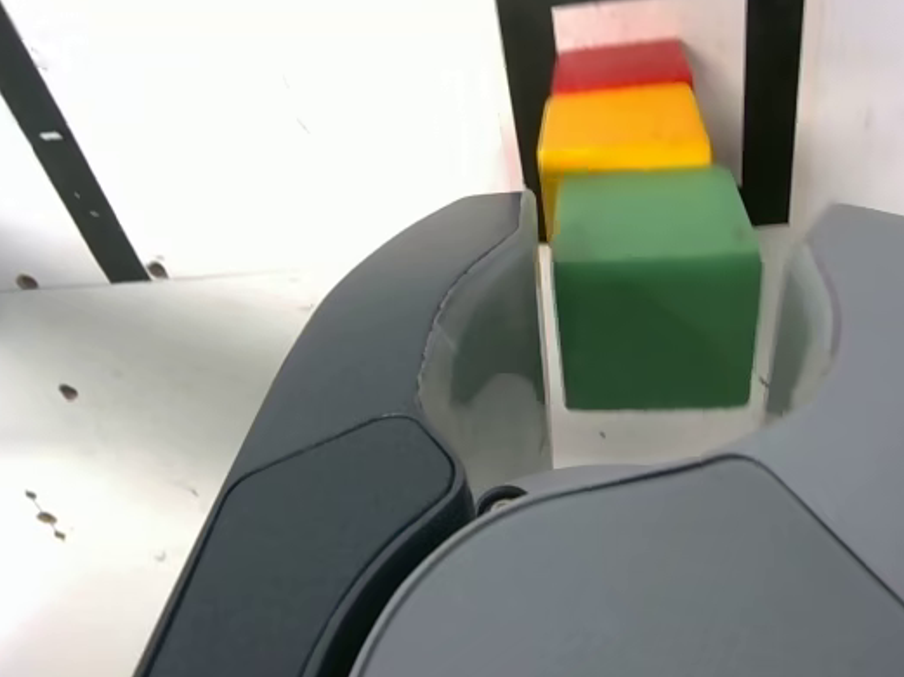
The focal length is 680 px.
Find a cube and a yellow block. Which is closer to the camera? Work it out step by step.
Cube: pixel (639, 63), depth ≈ 20.6 cm
Yellow block: pixel (646, 127), depth ≈ 16.9 cm
Compare the depths: 16.9 < 20.6
Answer: yellow block
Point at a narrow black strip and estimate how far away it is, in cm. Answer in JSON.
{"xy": [44, 127], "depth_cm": 25.7}
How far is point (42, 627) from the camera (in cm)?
46.9
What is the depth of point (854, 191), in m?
0.24
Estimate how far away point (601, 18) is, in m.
0.22
